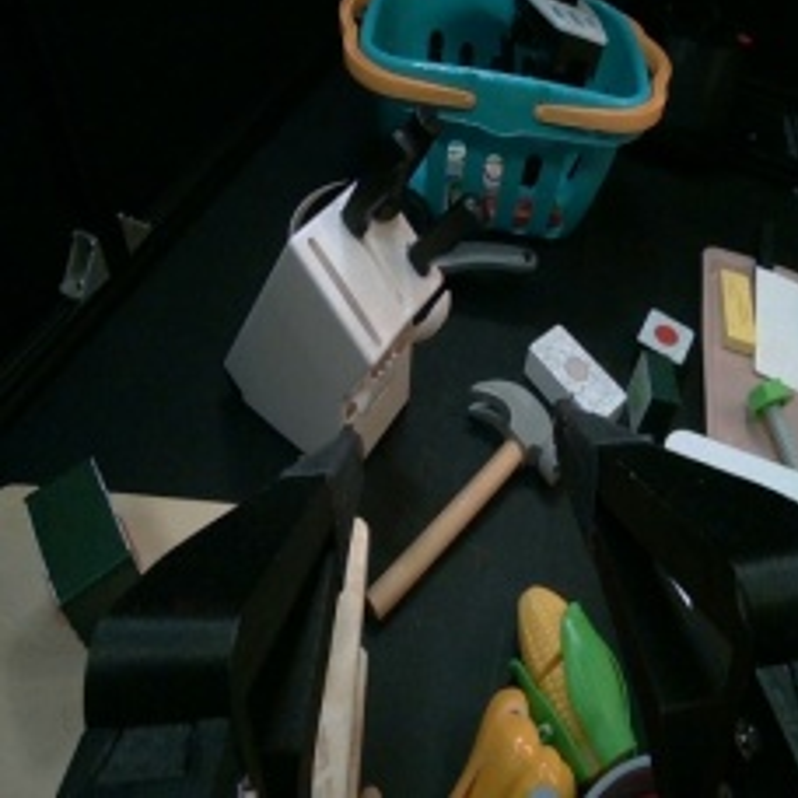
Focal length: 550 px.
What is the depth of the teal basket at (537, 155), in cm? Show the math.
Real size ~ 21.9 cm
Edge pixels: (348, 60), (631, 137)
Apparent size = sqrt((631 - 348)**2 + (137 - 60)**2) = 293 px
Depth = focal length * real size / apparent size = 550 * 21.9 / 293 = 41.1 cm
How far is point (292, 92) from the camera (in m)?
0.59
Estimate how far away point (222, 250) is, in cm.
45.8
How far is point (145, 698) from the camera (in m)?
0.07
